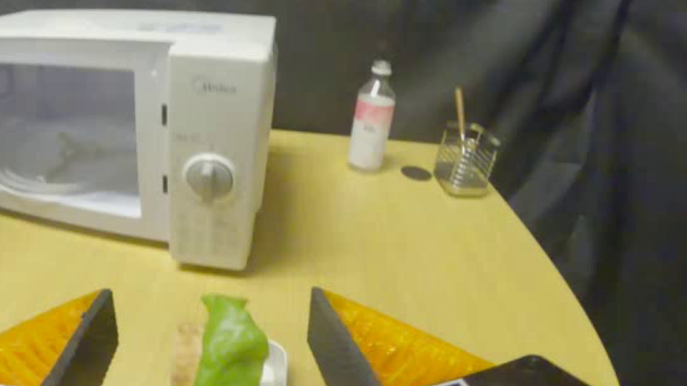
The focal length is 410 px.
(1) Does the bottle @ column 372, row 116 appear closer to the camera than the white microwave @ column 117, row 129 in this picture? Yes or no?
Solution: No
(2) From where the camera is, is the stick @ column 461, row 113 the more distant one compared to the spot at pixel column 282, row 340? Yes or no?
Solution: Yes
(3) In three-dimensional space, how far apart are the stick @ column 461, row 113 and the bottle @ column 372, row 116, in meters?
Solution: Roughly 0.166 m
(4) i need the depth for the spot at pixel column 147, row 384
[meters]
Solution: Roughly 0.271 m
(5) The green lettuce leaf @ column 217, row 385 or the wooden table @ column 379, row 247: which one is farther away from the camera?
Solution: The wooden table
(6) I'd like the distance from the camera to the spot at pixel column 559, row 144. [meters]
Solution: Roughly 0.898 m
